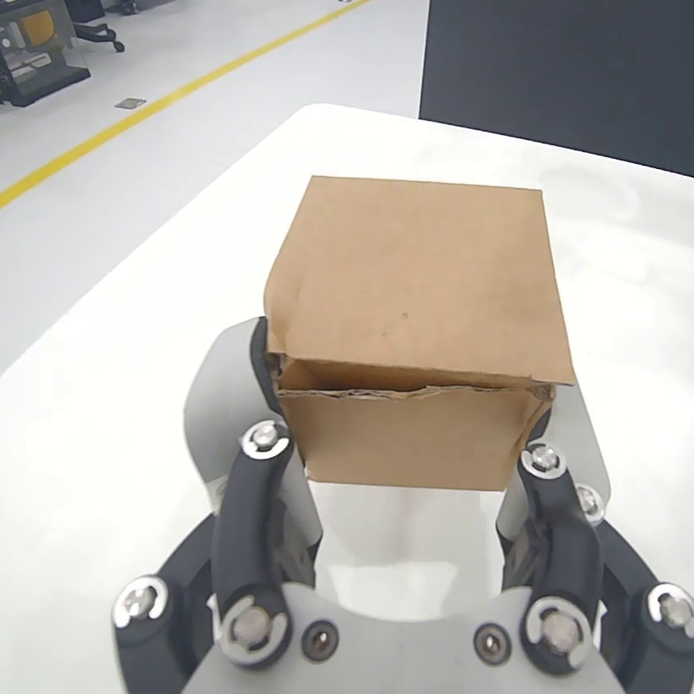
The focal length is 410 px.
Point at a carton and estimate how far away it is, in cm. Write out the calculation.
Pixel: (421, 288)
Edge pixels: (268, 327), (568, 341)
Size in the image = sqrt((568 - 268)**2 + (341 - 327)**2) = 300 px
Actual size ~ 7.5 cm
Distance = focal length * actual size / size in the image = 410 * 7.5 / 300 = 10.2 cm
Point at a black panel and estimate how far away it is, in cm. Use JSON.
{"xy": [596, 32], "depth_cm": 79.1}
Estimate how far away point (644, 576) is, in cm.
8.1
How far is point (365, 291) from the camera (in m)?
0.109
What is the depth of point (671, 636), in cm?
6.9
